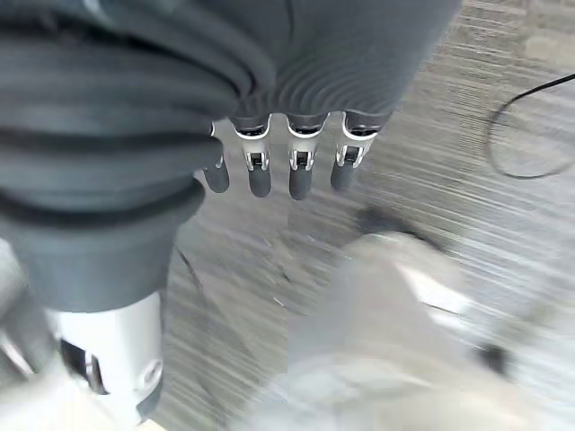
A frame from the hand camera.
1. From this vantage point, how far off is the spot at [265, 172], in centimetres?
17.2 centimetres
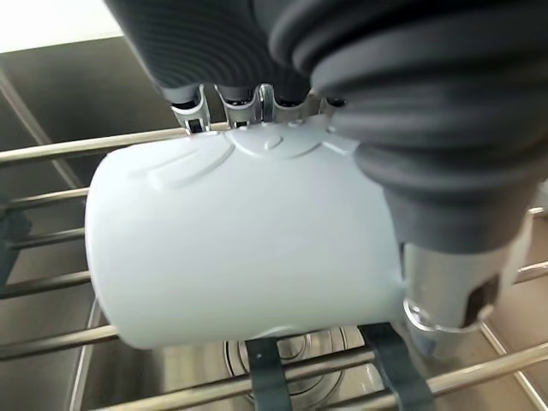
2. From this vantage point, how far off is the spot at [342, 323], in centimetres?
8.9 centimetres
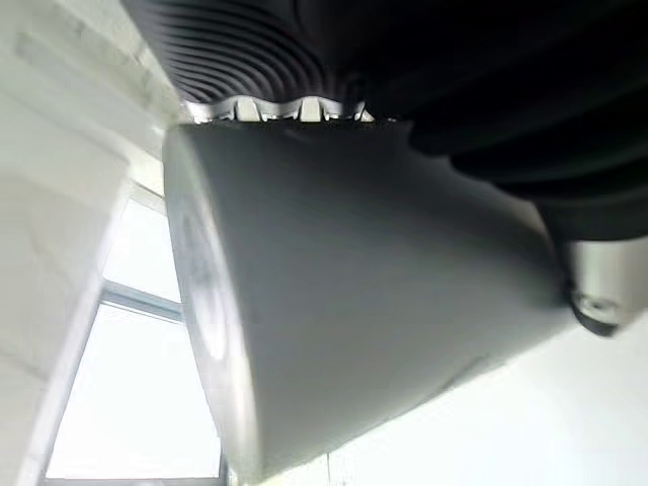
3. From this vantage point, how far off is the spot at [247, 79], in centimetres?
8.1 centimetres
